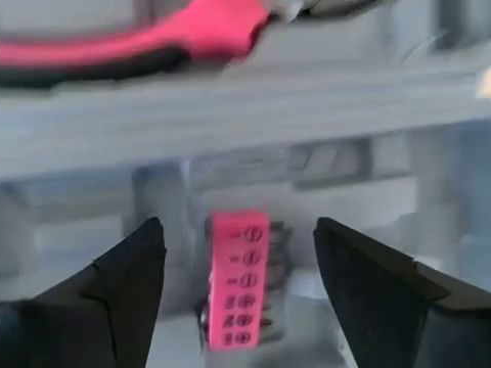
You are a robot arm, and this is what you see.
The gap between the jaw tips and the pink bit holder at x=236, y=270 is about 1.1 centimetres.
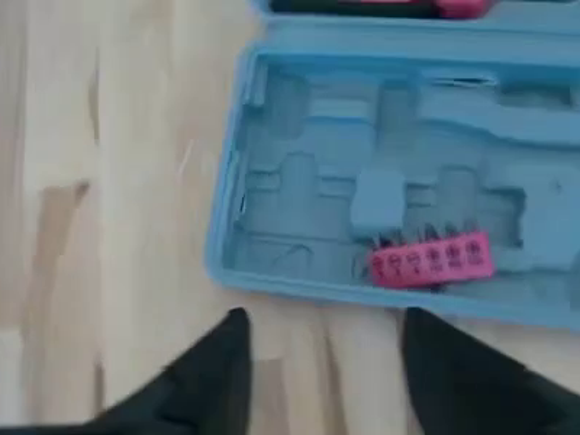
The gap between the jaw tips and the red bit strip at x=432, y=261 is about 10.2 centimetres.
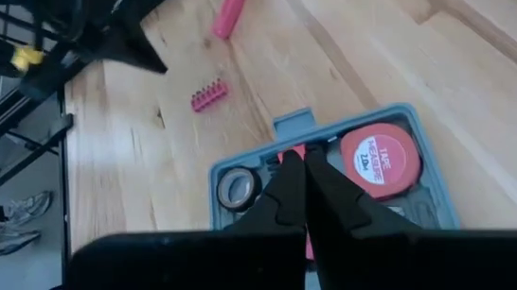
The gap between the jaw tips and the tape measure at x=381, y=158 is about 14.9 centimetres.
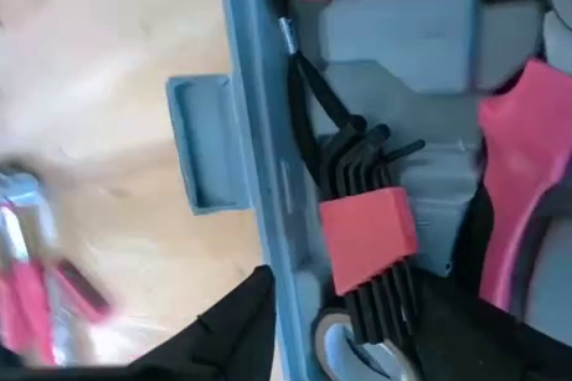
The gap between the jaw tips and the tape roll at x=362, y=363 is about 3.5 centimetres.
